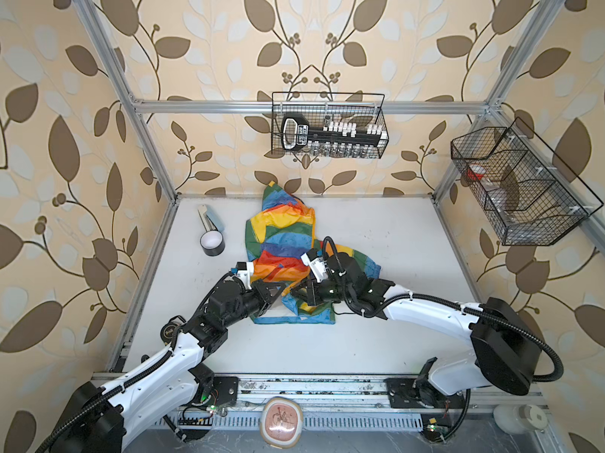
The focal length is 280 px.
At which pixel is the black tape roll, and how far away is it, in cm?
(212, 242), 107.7 cm
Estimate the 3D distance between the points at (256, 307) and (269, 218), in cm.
46.5
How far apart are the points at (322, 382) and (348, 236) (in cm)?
52.4
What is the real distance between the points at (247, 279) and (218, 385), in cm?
30.9
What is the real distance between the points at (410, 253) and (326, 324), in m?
0.429
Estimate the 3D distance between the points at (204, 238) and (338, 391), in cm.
67.5
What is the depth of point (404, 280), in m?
0.962
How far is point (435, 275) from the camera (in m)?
0.985
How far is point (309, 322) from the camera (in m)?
0.878
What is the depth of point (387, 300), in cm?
57.4
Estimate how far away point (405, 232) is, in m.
1.114
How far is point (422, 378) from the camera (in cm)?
65.7
